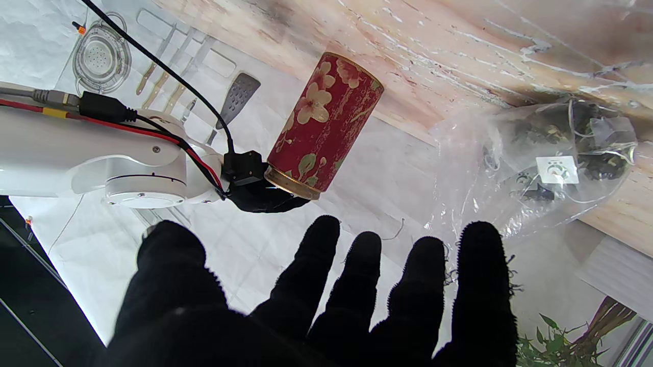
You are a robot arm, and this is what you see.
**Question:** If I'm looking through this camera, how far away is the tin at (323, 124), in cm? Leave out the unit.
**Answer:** 33.8

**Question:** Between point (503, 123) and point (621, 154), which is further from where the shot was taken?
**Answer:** point (503, 123)

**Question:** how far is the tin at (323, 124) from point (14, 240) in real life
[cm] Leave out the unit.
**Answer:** 295.4

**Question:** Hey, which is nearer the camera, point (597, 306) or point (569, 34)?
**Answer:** point (569, 34)

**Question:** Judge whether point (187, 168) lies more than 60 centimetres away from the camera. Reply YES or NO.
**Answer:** NO

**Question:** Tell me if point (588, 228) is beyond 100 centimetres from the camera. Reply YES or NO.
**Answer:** NO

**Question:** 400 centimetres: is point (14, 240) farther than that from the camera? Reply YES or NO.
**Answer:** NO

